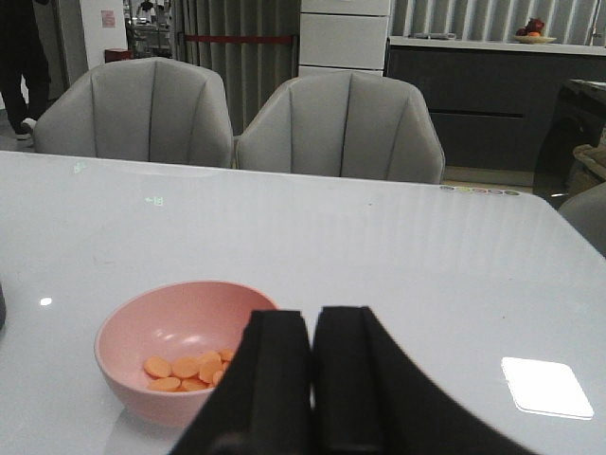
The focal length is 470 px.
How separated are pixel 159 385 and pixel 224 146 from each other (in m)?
0.775

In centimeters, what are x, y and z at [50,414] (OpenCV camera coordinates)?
(-17.9, 14.2, 33.7)

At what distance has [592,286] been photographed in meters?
0.539

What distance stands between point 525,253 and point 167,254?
1.505 ft

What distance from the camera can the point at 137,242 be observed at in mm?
596

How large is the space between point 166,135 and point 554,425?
1.050 metres

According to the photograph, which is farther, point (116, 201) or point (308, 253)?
point (116, 201)

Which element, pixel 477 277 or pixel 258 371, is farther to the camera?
pixel 477 277

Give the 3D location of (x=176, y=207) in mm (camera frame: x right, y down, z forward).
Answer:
(-188, -14, 709)

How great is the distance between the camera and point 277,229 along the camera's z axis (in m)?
0.647

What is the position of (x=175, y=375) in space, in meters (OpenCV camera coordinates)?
(-0.096, 0.122, 0.360)

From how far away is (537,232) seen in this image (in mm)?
677

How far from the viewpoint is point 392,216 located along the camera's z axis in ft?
2.332

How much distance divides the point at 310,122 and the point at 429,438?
1.097m

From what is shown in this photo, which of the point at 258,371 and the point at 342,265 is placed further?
the point at 342,265

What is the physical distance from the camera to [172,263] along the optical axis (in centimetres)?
54.8

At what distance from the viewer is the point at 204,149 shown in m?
1.113

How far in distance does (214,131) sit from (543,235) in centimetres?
72.5

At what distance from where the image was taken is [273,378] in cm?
8.1

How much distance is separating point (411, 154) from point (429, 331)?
25.53 inches

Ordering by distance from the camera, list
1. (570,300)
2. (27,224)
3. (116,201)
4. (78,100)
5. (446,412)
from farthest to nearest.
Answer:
(78,100) → (116,201) → (27,224) → (570,300) → (446,412)

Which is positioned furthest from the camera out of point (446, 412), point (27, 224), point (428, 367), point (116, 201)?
point (116, 201)

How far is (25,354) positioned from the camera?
395mm
